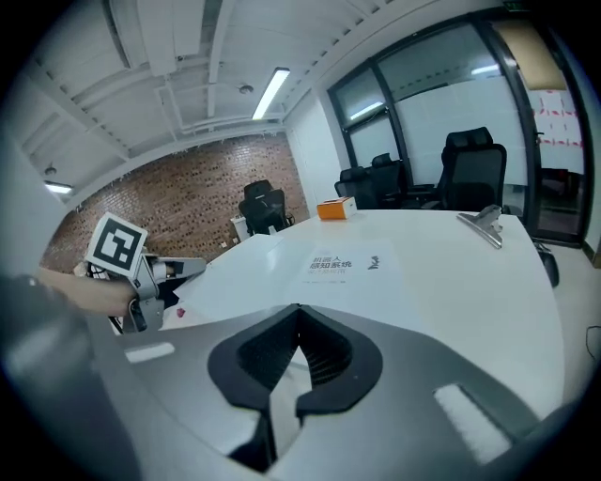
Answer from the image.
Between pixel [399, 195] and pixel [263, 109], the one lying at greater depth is pixel [263, 109].
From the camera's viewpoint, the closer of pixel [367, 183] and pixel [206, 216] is pixel [367, 183].
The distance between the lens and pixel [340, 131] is 208cm.
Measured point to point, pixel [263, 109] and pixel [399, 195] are 240cm apart.
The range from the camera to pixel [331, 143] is 210cm.
